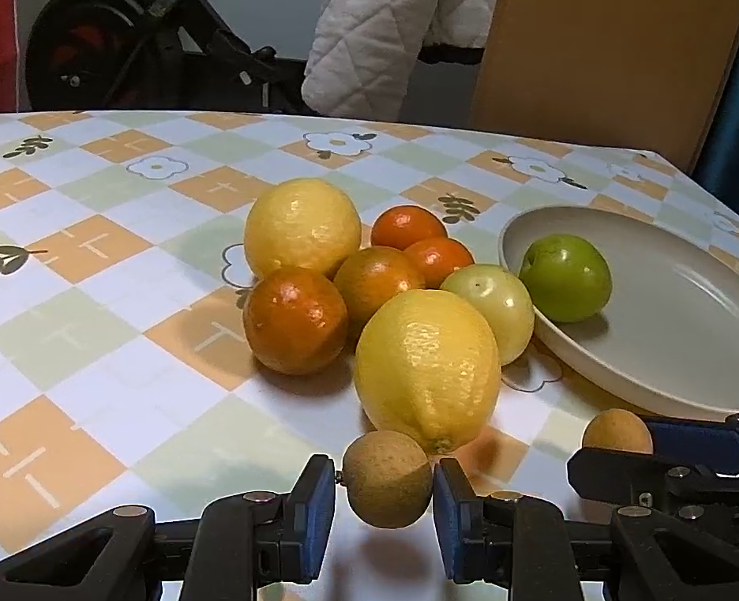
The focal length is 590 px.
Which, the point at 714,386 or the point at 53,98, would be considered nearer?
the point at 714,386

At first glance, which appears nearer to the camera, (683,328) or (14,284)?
(14,284)

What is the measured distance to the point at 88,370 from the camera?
0.751 ft

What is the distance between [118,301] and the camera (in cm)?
27.0

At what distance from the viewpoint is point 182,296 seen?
281mm

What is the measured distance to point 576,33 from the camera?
657mm

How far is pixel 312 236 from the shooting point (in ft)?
0.87

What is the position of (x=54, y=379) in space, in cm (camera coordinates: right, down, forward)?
(-13.2, 3.1, 22.0)

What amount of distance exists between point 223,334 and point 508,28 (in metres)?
0.60

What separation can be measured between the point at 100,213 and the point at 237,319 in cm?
13.4

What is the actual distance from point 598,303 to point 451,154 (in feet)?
0.84

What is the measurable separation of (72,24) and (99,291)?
1.19 m

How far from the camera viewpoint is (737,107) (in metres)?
0.62

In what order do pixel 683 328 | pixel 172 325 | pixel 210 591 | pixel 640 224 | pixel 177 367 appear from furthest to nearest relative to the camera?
pixel 640 224
pixel 683 328
pixel 172 325
pixel 177 367
pixel 210 591

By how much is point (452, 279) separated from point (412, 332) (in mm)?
64

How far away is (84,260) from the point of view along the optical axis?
0.958 feet

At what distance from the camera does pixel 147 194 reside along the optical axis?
360 millimetres

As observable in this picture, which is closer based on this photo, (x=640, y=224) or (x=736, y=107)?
(x=640, y=224)

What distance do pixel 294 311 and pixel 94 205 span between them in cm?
19.3

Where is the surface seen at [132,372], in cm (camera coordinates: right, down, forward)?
(-10.0, 2.9, 23.3)

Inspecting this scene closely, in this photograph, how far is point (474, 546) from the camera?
10.2 cm

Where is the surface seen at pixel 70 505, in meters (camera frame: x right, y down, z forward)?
(-0.103, 0.069, 0.175)

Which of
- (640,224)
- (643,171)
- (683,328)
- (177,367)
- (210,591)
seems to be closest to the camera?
(210,591)
